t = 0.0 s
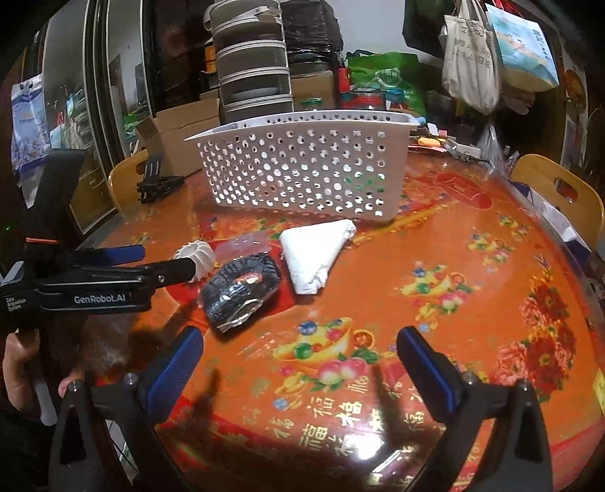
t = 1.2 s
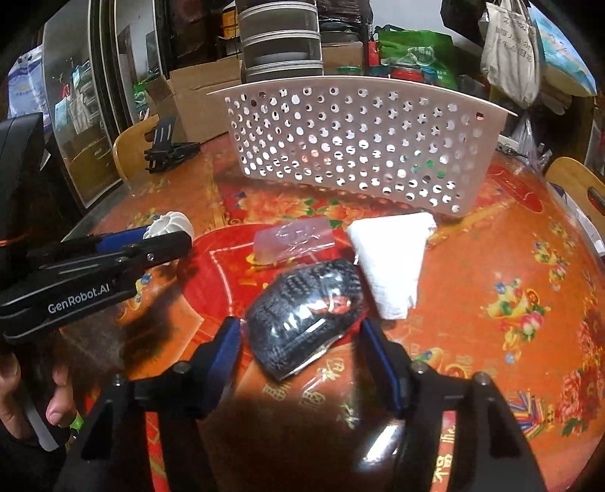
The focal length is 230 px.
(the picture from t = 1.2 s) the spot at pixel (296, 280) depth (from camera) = 11 cm.
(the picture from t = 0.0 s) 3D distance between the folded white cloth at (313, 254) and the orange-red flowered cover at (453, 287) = 14 cm.
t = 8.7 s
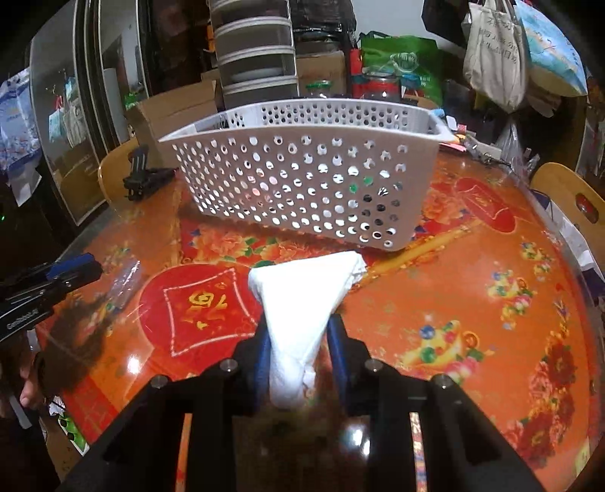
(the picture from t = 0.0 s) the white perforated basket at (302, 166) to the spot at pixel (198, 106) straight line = 50 cm.
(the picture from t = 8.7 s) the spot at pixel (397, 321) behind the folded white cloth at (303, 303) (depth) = 5 cm.
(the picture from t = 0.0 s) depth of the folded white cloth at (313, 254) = 20 cm.
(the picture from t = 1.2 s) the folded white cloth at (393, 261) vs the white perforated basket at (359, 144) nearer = The folded white cloth.
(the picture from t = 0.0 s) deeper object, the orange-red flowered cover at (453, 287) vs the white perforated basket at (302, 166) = The white perforated basket.
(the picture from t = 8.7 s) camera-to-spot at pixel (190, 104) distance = 44 cm.
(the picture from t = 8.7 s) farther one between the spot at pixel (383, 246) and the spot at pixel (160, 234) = The spot at pixel (160, 234).
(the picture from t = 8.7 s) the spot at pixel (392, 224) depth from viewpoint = 18 cm.
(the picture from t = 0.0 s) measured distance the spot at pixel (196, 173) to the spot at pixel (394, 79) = 100 cm.
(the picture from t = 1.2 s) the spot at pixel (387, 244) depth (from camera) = 14 cm.
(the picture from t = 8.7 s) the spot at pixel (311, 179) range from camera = 18 cm.
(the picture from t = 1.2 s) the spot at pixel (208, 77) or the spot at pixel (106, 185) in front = The spot at pixel (208, 77).
